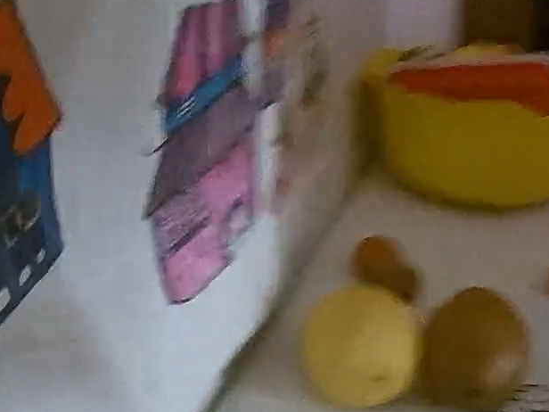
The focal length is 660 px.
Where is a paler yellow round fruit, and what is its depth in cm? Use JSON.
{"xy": [359, 334], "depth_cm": 29.5}
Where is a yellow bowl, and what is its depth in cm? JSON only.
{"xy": [478, 153], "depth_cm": 46.3}
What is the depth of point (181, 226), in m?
0.235
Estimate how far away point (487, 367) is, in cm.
29.3
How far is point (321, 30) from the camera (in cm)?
37.1
